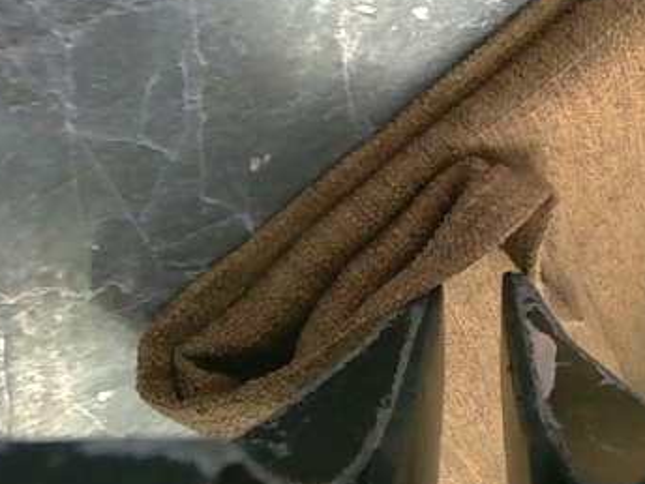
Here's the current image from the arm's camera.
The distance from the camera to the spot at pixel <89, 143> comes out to 4.4 in.
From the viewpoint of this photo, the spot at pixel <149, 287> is 5.3 in away.
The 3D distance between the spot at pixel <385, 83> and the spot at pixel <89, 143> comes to 1.8 in.
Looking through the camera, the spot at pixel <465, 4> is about 5.1 in away.
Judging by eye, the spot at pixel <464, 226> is 5.4 in from the camera.
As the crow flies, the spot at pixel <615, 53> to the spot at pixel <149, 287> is 3.6 in.
